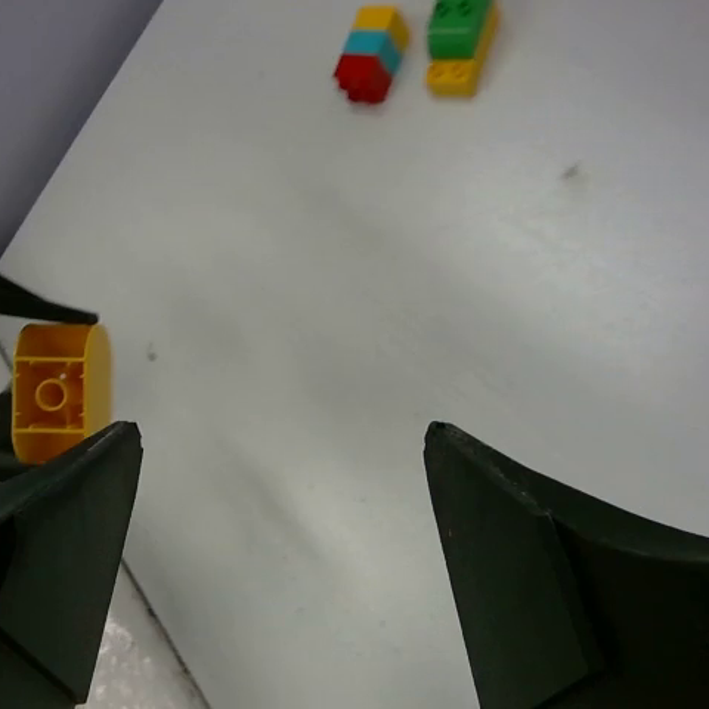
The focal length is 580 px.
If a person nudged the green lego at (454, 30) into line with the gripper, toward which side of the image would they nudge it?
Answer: Left.
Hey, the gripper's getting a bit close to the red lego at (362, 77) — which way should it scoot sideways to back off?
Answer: Left.
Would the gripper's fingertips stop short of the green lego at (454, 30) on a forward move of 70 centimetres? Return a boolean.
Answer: False
